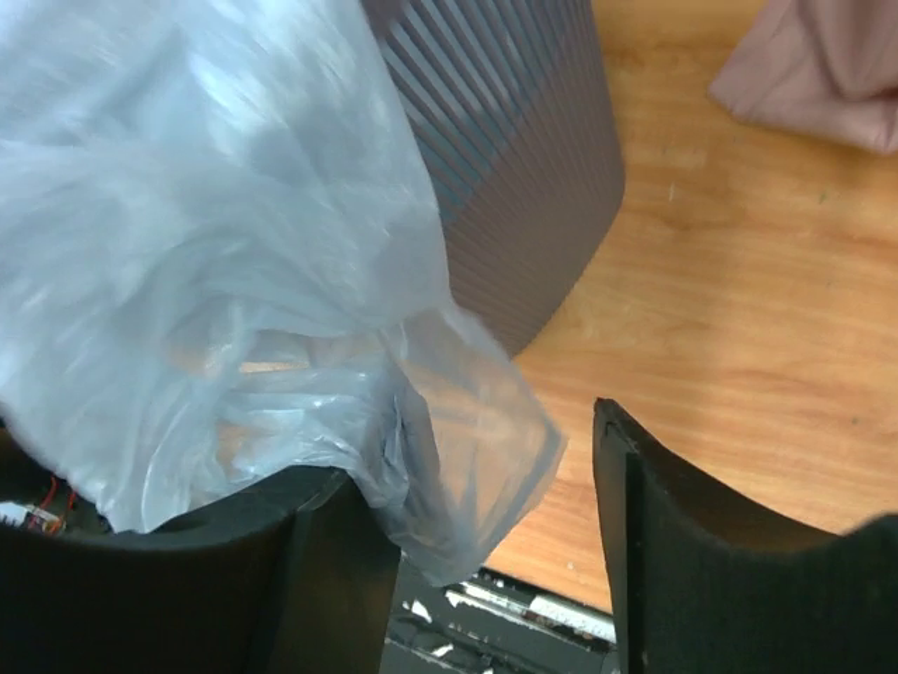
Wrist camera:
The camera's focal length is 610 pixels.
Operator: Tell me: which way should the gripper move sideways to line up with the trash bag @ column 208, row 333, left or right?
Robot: left
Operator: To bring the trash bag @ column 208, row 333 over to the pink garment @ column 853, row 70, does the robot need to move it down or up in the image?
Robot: up
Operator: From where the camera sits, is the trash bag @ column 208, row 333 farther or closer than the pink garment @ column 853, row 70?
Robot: closer
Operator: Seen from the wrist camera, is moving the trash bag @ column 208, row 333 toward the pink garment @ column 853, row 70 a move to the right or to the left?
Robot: right
